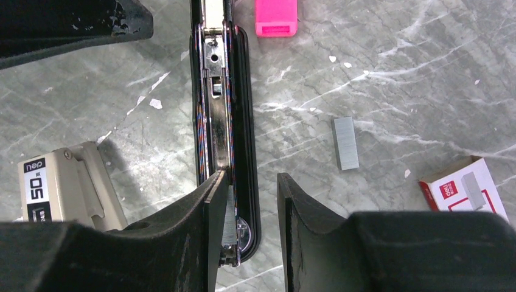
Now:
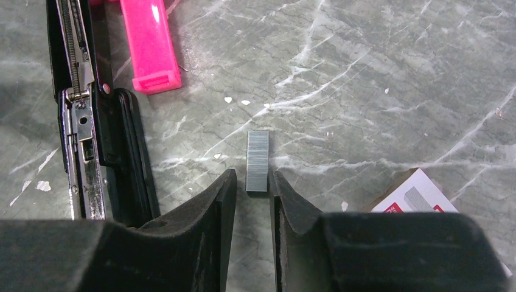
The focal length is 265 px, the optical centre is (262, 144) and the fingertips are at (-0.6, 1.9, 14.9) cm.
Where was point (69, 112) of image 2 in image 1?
[202, 46]
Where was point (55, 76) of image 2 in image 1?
[192, 8]
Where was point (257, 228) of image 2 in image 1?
[333, 175]
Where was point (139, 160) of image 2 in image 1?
[247, 99]
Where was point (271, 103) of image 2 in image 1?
[370, 71]
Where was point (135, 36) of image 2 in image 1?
out of view
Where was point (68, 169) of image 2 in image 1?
[198, 99]
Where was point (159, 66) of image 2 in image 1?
[282, 14]
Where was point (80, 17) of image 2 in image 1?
out of view
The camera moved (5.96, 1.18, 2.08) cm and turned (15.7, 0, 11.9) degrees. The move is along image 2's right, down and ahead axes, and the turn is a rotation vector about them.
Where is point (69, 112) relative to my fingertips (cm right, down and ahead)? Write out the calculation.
In image 1: (202, 46)
Lens distortion: small
Without the rotation = (202, 46) rotated by (-15.7, 0, -11.9) degrees = (195, 136)
Parallax in x = 195 - 69 = 126 px
Pixels from centre = 195 - 262 = -67 px
Depth = (focal length * move right - pixels from centre * move ahead) / parallax = (265 * 5.96 - (-67) * 2.08) / 126 = (1579.4 - (-139.36)) / 126 = 1718.76 / 126 = 13.6 cm
Right of the camera: about -10.1 cm
Down from the camera: about -1.7 cm
Offset = (right, down, depth) - fingertips = (-10.1, -1.7, 13.6) - (-0.6, 1.9, 14.9) = (-9.5, -3.6, -1.3) cm
Is that point where the fingertips would close? no
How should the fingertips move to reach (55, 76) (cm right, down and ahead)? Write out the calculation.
In image 1: (192, 8)
Lens distortion: small
Without the rotation = (192, 8) rotated by (-15.7, 0, -11.9) degrees = (181, 105)
Parallax in x = 181 - 55 = 126 px
Pixels from centre = 181 - 262 = -81 px
Depth = (focal length * move right - pixels from centre * move ahead) / parallax = (265 * 5.96 - (-81) * 2.08) / 126 = (1579.4 - (-168.48)) / 126 = 1747.88 / 126 = 13.9 cm
Right of the camera = (x - centre x) * depth / focal length = (55 - 262) * 13.9 / 265 = -10.9 cm
Down from the camera = (y - centre y) * depth / focal length = (76 - 144) * 13.9 / 265 = -3.6 cm
Offset = (right, down, depth) - fingertips = (-10.9, -3.6, 13.9) - (-0.6, 1.9, 14.9) = (-10.3, -5.5, -1.0) cm
Is that point where the fingertips would close? no
